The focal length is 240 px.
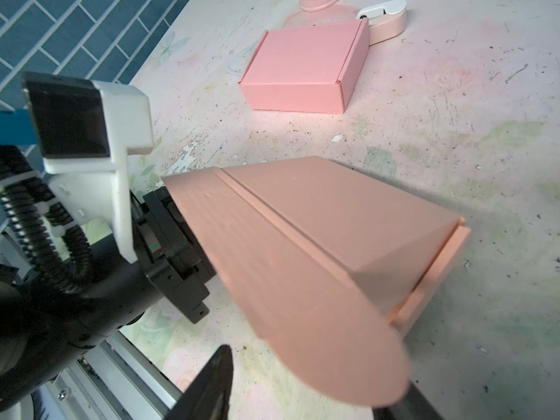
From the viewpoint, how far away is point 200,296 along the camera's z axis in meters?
0.164

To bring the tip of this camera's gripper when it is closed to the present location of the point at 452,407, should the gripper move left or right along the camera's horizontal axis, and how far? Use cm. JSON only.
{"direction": "right", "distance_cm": 11.6}

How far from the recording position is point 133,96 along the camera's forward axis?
0.124m

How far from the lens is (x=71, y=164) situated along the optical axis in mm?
121

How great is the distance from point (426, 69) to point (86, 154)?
13.38 inches

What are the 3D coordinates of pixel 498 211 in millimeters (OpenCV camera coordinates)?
(188, 1, 191)

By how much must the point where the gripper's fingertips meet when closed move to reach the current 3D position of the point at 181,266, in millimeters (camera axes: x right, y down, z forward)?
(-65, -21, 58)

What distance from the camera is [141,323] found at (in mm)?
294

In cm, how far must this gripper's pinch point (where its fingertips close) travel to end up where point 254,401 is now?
15.9

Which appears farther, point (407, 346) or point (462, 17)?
point (462, 17)

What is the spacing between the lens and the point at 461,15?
11.56 inches

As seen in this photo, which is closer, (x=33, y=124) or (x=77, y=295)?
(x=33, y=124)

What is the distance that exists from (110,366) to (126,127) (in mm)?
294

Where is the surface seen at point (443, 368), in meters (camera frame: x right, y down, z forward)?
(0.122, 0.110, 0.164)

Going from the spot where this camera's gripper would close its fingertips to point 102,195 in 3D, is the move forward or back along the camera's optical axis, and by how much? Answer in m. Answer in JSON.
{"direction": "forward", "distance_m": 0.048}

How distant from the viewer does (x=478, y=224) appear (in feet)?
0.632

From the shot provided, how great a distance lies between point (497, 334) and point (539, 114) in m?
0.196

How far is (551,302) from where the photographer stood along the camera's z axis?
0.154m

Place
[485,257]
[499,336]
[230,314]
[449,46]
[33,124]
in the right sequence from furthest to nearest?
[449,46] → [230,314] → [485,257] → [499,336] → [33,124]

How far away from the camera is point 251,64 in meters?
0.352

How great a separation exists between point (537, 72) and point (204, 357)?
433mm

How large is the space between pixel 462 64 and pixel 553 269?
222 millimetres

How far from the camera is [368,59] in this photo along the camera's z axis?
32.5 centimetres

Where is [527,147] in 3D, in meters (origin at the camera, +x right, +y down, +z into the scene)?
(0.225, -0.054, 0.202)

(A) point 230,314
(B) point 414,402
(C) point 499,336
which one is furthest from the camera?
(A) point 230,314

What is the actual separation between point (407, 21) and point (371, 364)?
41.4 centimetres

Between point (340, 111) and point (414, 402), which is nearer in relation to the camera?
point (414, 402)
